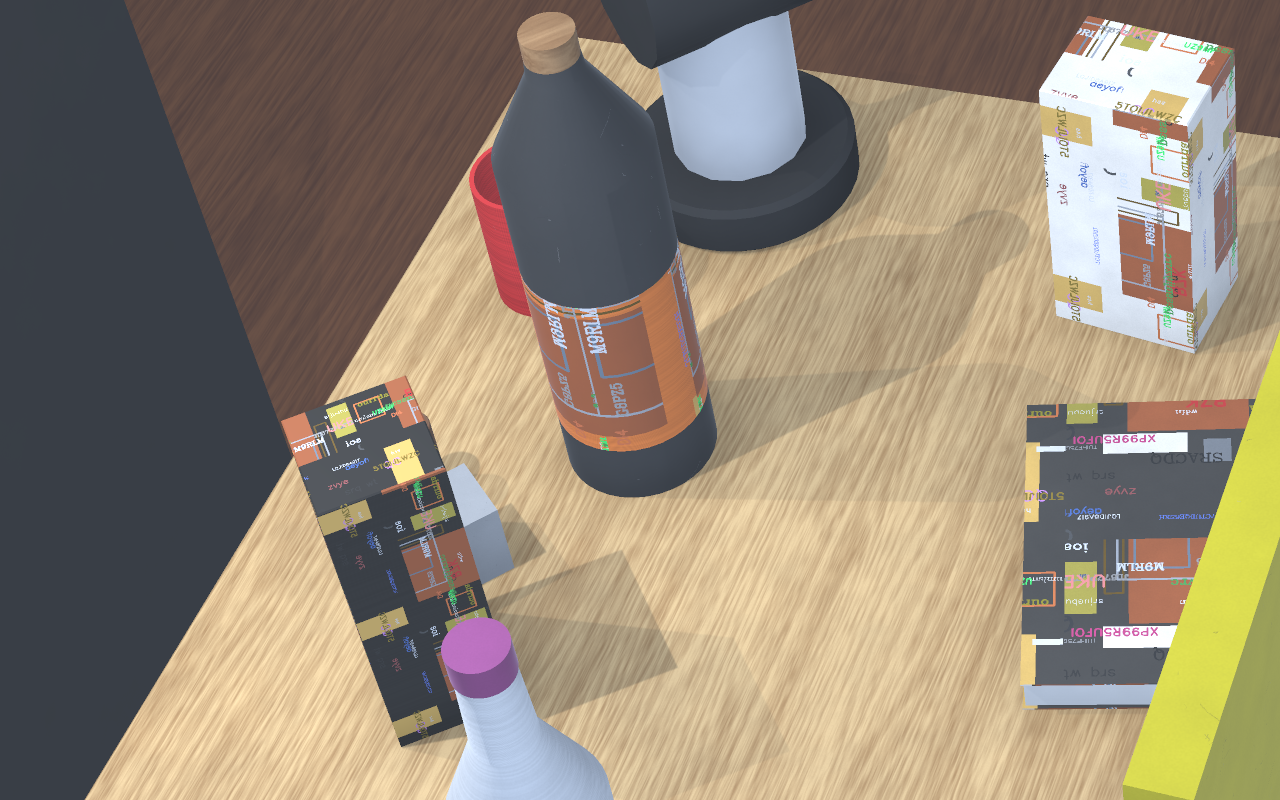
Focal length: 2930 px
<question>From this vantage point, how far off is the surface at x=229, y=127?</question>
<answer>2.92 m</answer>
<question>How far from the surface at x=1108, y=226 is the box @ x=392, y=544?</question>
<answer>0.46 m</answer>
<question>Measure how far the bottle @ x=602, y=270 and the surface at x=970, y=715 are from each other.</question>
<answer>0.30 m</answer>
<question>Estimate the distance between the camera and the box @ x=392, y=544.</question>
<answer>1.47 m</answer>
